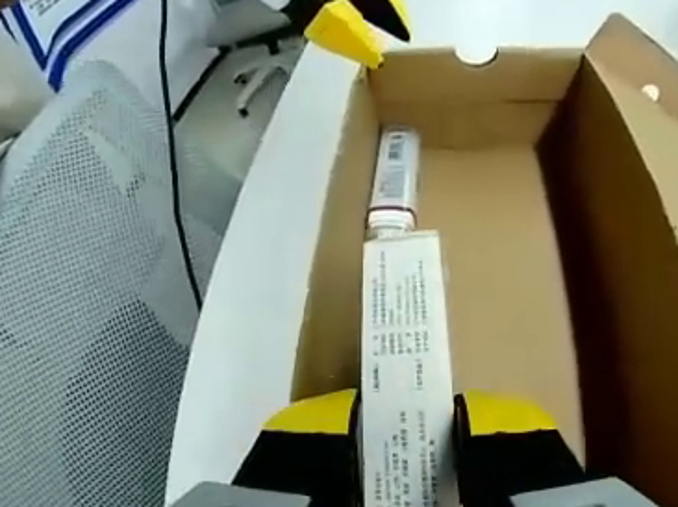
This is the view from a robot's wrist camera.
In the comparison between the surface at (260,23) and the surface at (186,206), the closer to the camera is the surface at (186,206).
The camera depth at the surface at (517,489) is six centimetres.
Measured from the camera, the farther of the surface at (126,182) and the surface at (388,10) is the surface at (126,182).
